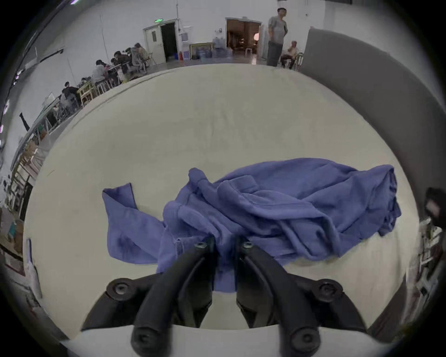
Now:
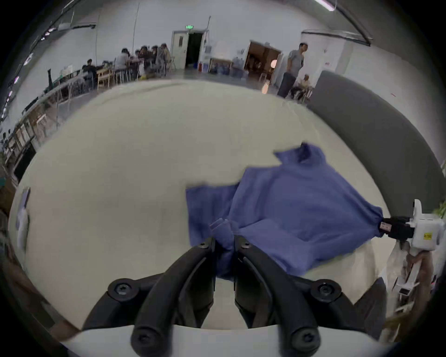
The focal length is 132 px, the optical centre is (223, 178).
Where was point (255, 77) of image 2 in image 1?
[241, 54]
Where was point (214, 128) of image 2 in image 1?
[180, 122]
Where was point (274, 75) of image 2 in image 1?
[260, 48]
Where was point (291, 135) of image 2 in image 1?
[289, 107]
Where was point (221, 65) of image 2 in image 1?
[202, 49]
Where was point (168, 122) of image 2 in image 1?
[127, 131]
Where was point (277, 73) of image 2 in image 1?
[263, 45]
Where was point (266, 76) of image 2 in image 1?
[251, 50]
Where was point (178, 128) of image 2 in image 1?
[136, 137]
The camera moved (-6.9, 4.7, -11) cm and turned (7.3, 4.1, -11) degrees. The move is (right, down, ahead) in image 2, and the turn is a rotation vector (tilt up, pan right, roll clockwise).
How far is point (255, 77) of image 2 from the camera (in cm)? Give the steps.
In image 1: (241, 54)
Lens distortion: too large to triangulate
Estimated depth ≈ 569.6 cm
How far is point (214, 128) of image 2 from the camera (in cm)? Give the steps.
In image 1: (180, 122)
Lens distortion: too large to triangulate
Estimated depth ≈ 40.2 cm
